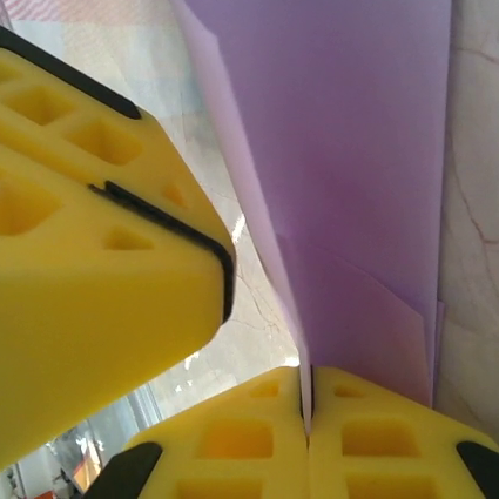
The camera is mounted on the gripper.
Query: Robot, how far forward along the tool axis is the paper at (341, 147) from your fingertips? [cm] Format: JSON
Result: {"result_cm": 1.1}
